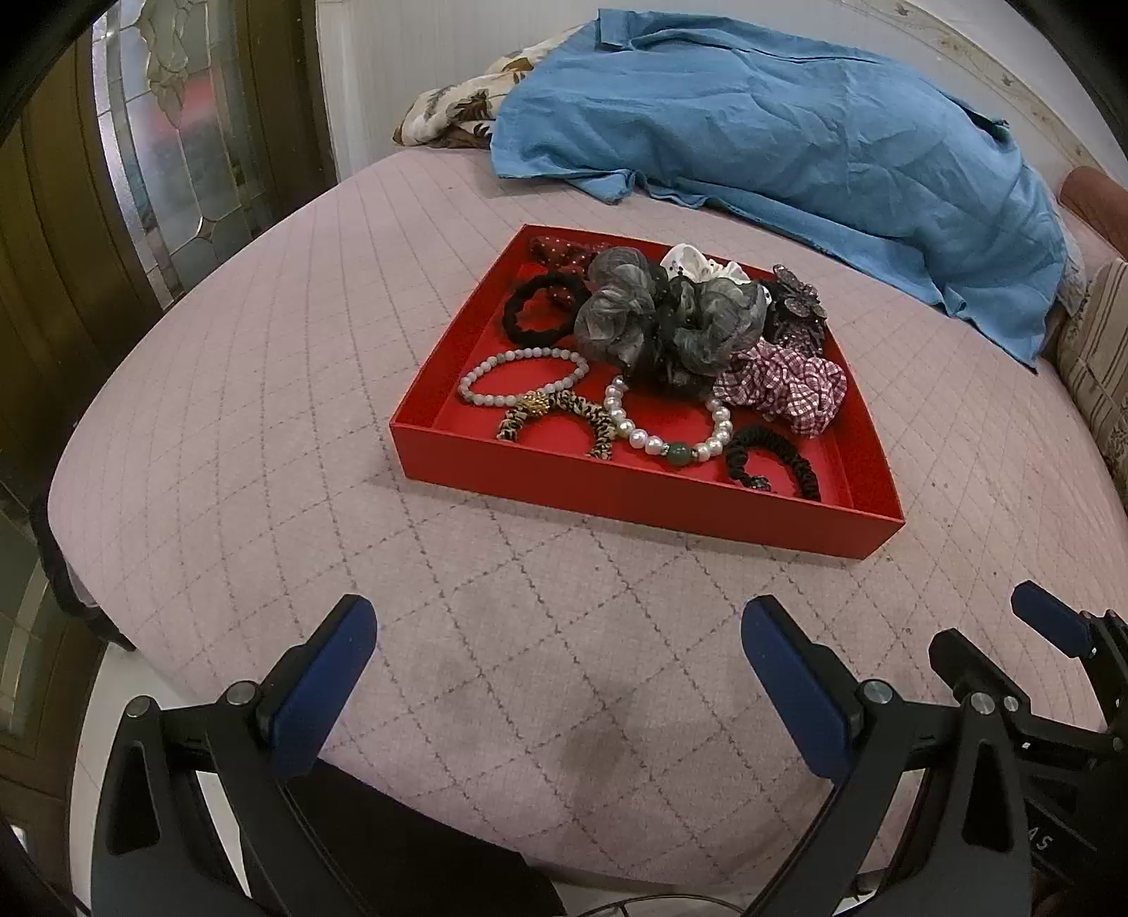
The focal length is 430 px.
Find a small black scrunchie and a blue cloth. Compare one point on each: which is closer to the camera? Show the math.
Small black scrunchie: pixel (558, 278), depth ≈ 24.8 cm
Blue cloth: pixel (710, 125), depth ≈ 40.8 cm
Compare the depths: 24.8 < 40.8
Answer: small black scrunchie
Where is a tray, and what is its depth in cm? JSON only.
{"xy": [444, 437], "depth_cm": 16.6}
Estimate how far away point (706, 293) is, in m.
0.204
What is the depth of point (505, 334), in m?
0.260
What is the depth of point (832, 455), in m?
0.219
